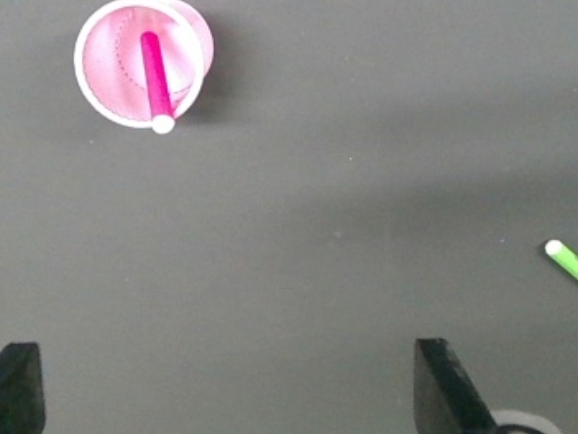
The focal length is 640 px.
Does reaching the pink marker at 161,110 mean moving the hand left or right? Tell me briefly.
Should be left.

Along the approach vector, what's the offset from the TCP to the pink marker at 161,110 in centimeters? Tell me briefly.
Estimated 27 cm.

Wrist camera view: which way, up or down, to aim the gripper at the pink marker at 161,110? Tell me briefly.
Go up to aim at the pink marker at 161,110.

